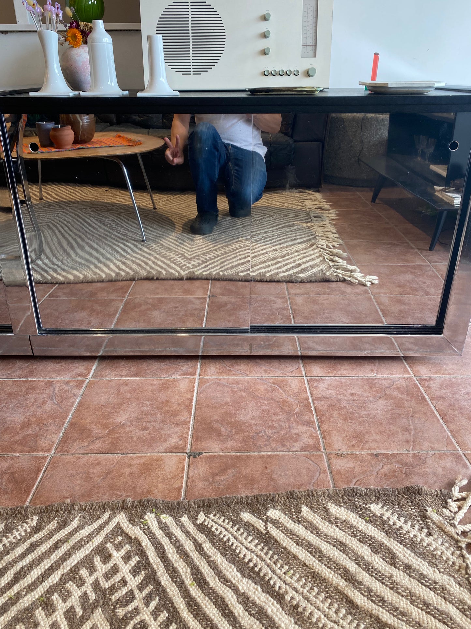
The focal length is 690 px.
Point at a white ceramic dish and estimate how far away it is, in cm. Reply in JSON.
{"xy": [401, 86], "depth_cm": 169.6}
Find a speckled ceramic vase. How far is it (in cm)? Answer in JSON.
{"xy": [77, 67], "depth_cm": 185.0}
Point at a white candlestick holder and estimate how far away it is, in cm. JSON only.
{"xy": [157, 70], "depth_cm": 174.5}
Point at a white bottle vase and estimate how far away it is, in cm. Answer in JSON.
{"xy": [102, 63], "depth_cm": 175.0}
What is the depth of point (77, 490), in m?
1.50
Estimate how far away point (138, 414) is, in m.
1.73
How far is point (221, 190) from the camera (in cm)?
178.2
